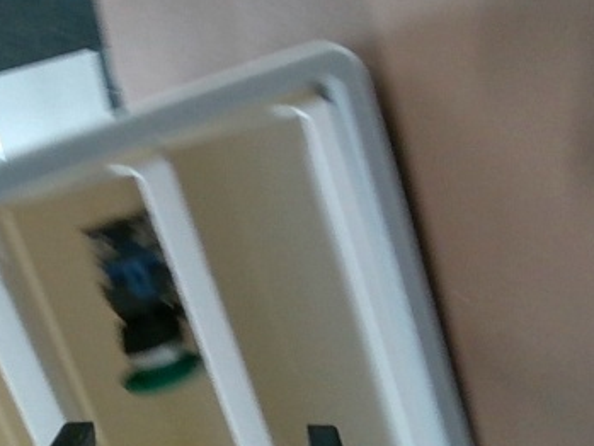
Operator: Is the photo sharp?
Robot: No, it is noticeably blurry.
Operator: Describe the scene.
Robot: A pale tray with raised dividers sits at an angle on a brownish-pink surface. A small dark object with blue, white and green parts lies in one of its compartments. Two dark gripper tips show at the bottom edge, and there is a white patch and a dark area at the upper left.
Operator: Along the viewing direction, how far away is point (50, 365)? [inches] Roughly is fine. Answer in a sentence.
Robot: The distance from the camera to point (50, 365) is 9 inches.
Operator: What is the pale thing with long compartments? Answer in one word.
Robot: Tray
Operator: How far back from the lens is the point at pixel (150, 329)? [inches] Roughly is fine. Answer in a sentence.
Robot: The z-distance from the camera to the point at pixel (150, 329) is 11 inches.
